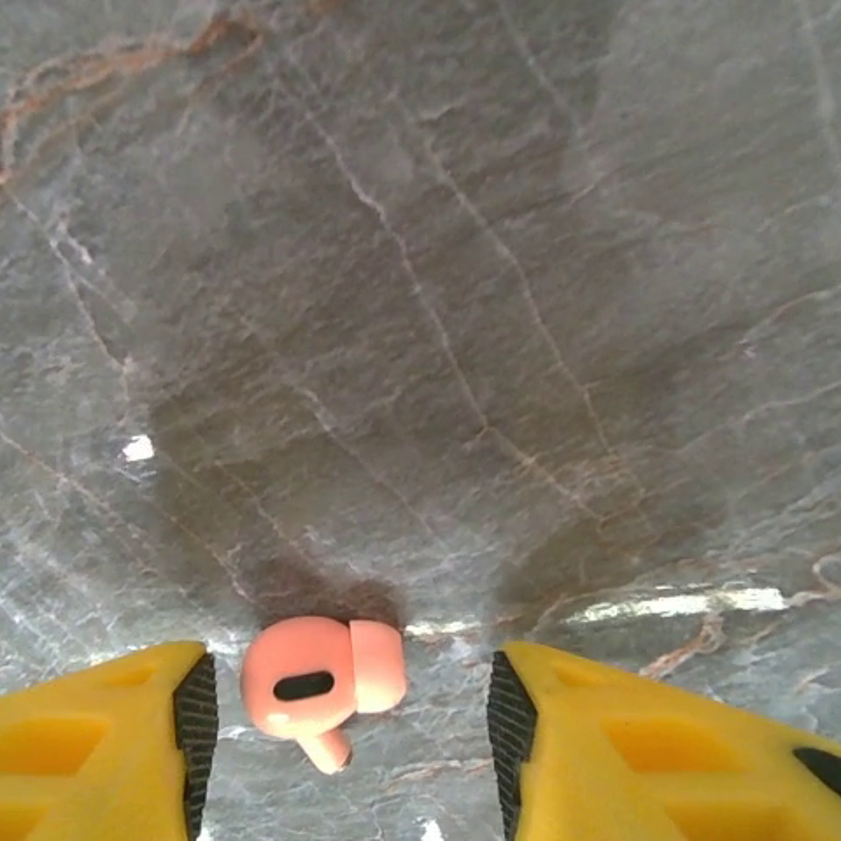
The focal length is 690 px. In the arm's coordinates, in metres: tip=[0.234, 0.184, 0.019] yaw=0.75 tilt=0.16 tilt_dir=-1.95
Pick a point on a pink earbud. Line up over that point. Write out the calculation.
Pink earbud: pixel (319, 670)
Where the gripper would land: (353, 672)
Gap right in the picture ≈ -0.004 m
Gap up in the picture ≈ 0.006 m
Picture right, in the arm's axes = (cos(yaw), sin(yaw)) = (cos(0.75), sin(0.75)) = (0.732, 0.682)
Picture up, in the arm's axes = (-sin(yaw), cos(yaw)) = (-0.682, 0.732)
Move = gap right × picture right + gap up × picture up = -0.004 × (0.732, 0.682) + 0.006 × (-0.682, 0.732) = (-0.007, 0.002) m
New position = tip + move = (0.234, 0.184) + (-0.007, 0.002) = (0.227, 0.186) m
Length of the move = √((-0.007)² + 0.002²) = 0.007 m
Lined up already (within 0.02 m)? 0.007 < 0.02, so yes
